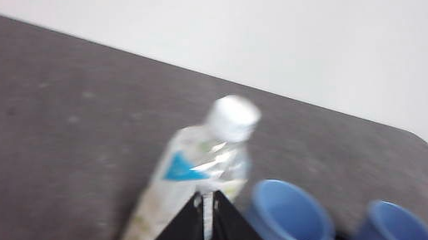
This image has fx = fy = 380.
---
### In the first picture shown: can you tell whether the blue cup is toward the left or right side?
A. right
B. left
A

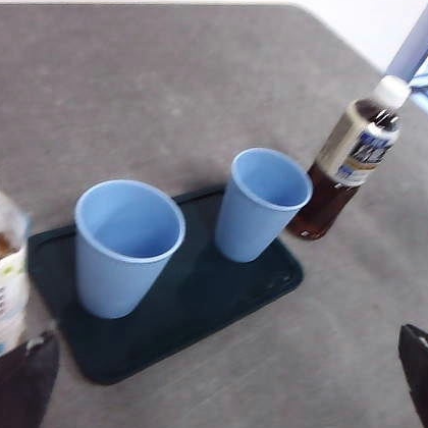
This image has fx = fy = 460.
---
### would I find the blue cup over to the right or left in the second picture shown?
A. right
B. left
B

